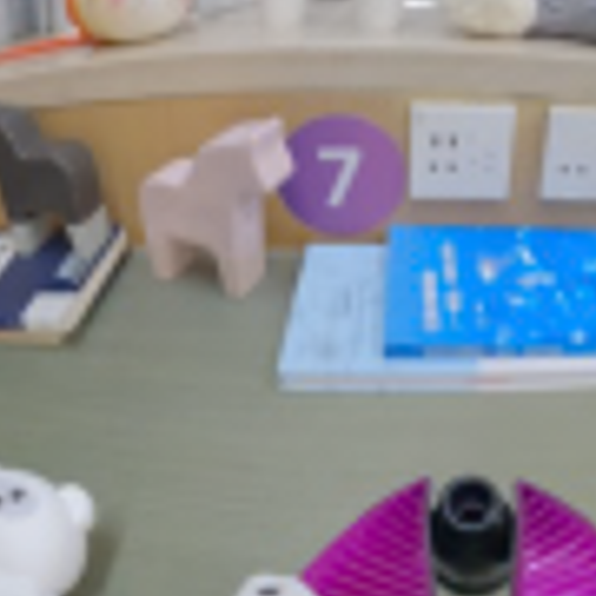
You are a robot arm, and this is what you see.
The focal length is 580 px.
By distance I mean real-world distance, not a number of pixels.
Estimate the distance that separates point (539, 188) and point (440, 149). The distance separating point (539, 188) and point (440, 149) is roughly 101mm.
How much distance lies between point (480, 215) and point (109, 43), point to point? A string stretched from point (480, 215) to point (109, 43) would measure 431mm.
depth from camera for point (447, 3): Point (447, 3) lies at roughly 456mm from the camera.
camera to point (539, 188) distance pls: The z-distance from the camera to point (539, 188) is 484mm.
